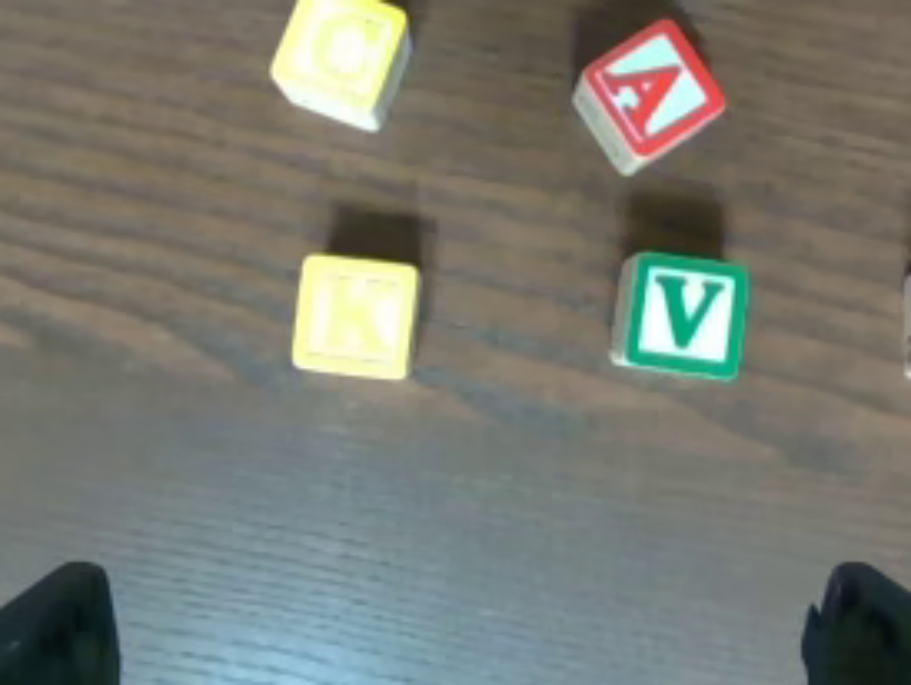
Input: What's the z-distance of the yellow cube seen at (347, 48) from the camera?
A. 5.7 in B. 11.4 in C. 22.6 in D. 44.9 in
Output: B.
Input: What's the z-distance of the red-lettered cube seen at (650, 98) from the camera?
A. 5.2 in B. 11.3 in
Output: B.
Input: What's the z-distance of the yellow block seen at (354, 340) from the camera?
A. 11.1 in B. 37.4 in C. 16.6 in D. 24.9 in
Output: A.
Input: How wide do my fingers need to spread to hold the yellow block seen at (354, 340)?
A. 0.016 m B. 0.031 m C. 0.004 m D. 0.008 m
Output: B.
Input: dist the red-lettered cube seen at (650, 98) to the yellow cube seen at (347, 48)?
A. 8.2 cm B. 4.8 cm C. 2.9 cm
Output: A.
